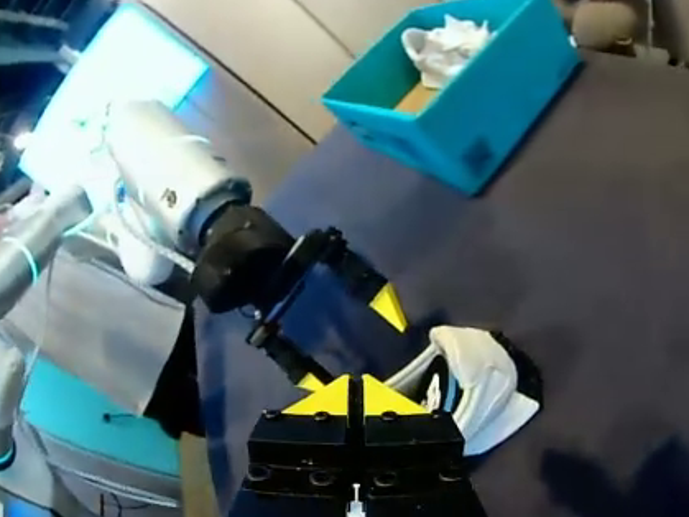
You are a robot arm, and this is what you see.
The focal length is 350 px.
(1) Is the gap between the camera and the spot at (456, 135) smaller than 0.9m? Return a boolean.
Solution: true
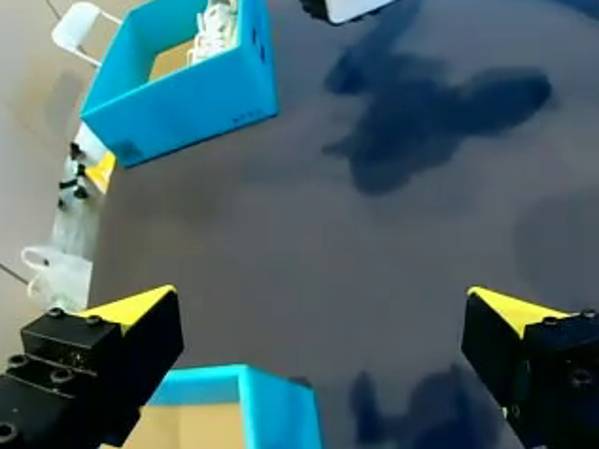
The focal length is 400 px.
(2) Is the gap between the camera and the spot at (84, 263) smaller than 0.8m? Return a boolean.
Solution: false
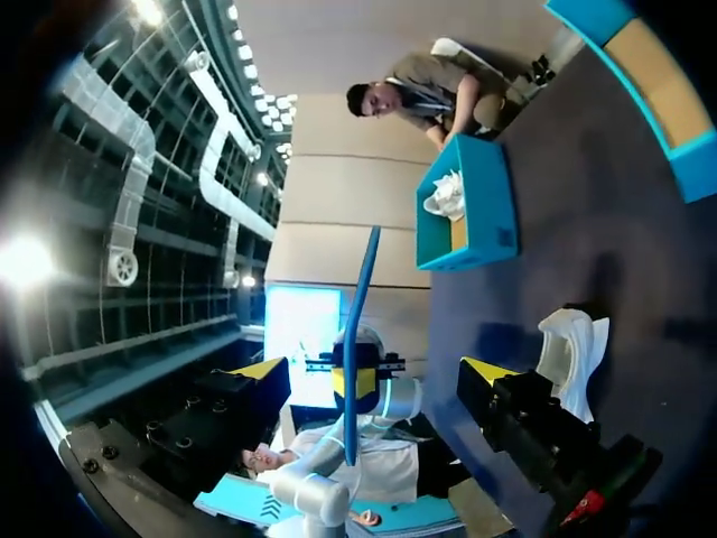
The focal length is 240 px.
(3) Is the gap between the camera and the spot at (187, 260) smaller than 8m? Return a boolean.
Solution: true
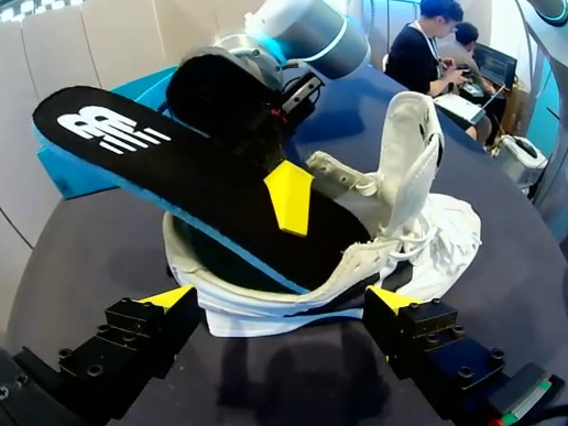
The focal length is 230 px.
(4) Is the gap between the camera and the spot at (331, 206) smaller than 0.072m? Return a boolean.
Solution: false
